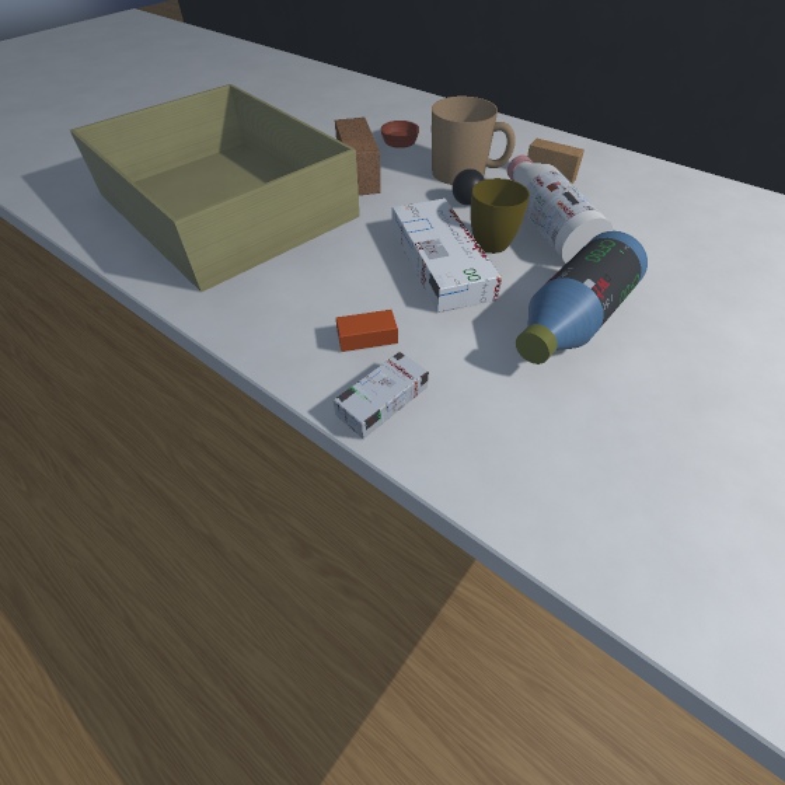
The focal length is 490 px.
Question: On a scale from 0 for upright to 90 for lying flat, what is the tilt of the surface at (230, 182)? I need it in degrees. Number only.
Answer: 90

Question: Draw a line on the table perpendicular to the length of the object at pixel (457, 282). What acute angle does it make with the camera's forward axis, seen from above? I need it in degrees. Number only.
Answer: 73

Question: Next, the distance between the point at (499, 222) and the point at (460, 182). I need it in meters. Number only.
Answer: 0.107

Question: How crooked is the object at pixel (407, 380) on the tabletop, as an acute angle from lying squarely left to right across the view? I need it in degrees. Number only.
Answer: 45

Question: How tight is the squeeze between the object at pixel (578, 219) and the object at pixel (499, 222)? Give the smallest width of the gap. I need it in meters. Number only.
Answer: 0.019

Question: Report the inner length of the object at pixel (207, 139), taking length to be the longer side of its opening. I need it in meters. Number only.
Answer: 0.248

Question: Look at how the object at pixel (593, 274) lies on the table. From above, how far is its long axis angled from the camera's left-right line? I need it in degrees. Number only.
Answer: 49

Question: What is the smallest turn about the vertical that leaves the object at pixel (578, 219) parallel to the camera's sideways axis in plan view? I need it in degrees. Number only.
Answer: 75

